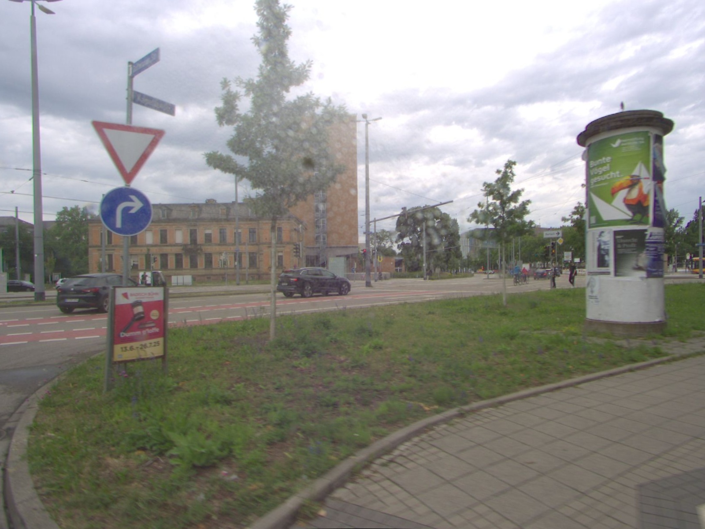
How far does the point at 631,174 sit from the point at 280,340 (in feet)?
23.5

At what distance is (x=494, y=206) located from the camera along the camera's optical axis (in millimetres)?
15192

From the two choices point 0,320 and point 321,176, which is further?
point 0,320

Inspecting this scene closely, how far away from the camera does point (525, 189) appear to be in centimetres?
1499

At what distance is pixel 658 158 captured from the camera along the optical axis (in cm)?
811

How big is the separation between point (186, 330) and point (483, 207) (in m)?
10.7

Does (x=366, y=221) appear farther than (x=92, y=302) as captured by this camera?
Yes

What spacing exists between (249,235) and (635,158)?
7314 cm

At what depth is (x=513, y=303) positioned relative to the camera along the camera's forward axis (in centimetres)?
1627

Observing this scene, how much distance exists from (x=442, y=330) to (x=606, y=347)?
11.4 ft

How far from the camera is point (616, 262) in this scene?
27.0ft

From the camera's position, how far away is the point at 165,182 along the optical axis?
18.8 feet

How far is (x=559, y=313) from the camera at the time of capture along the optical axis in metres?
13.3

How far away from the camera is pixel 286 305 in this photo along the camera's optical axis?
60.0ft

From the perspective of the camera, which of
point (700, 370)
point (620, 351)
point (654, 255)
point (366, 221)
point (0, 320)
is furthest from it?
point (366, 221)

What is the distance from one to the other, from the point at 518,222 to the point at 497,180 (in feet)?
5.28

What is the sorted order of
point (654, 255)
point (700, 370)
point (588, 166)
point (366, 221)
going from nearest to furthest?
point (700, 370) < point (654, 255) < point (588, 166) < point (366, 221)

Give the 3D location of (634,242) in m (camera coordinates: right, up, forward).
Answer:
(5.32, 0.40, 8.10)

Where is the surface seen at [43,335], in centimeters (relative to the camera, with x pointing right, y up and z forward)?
(-739, -164, 1043)

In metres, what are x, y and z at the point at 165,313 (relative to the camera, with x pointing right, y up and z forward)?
(-2.41, -0.61, 5.59)

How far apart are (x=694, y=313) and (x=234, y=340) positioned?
44.6 feet

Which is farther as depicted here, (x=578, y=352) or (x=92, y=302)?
(x=92, y=302)

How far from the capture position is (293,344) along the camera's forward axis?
7625mm
